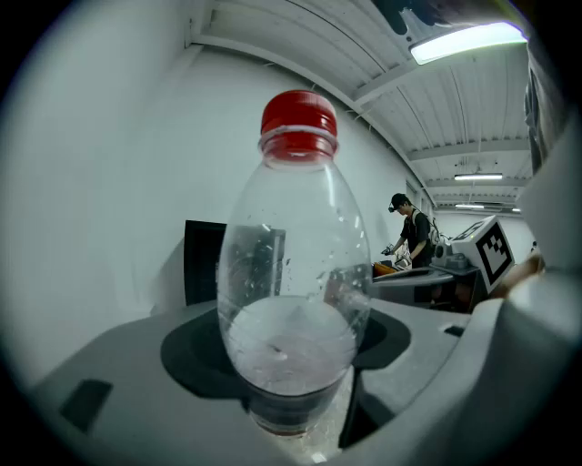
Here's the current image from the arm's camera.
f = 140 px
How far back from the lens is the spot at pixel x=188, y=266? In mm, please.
500 mm

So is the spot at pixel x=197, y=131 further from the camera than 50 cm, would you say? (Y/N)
Y

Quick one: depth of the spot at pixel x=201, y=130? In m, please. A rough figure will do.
0.76 m

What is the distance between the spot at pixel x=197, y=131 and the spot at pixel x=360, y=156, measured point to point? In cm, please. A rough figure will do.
191 cm

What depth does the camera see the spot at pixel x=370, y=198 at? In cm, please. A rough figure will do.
181 cm

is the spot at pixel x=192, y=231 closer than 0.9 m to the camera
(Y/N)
Y

